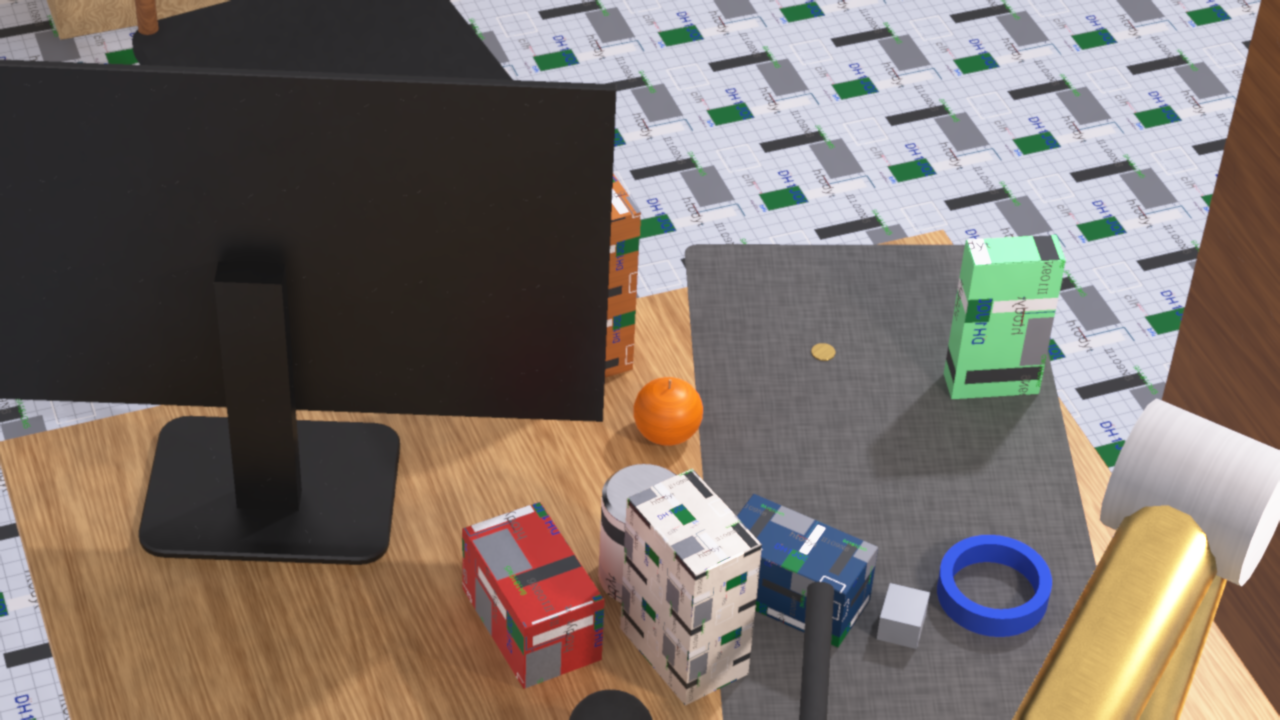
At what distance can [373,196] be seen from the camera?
6.851 feet

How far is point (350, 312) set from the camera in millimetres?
2176

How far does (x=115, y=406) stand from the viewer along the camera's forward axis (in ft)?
12.208

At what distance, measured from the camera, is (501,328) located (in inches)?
86.06

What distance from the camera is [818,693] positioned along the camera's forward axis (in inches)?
80.90

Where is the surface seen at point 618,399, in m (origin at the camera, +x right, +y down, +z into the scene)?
(-0.020, 0.037, 2.438)

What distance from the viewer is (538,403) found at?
2.246 metres

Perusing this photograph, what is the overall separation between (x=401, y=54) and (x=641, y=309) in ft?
3.844

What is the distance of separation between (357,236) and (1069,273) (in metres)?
2.092

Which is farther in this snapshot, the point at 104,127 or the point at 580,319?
the point at 580,319

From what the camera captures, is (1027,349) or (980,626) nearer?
(980,626)

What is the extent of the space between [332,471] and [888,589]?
1.676 ft

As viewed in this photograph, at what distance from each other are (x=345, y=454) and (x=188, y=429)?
0.148 m

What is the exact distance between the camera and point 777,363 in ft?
8.140

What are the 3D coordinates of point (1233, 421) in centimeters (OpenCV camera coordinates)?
(64.6, 6.7, 283.2)

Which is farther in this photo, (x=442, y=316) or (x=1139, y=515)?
(x=442, y=316)

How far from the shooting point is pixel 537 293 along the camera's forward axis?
2158 mm
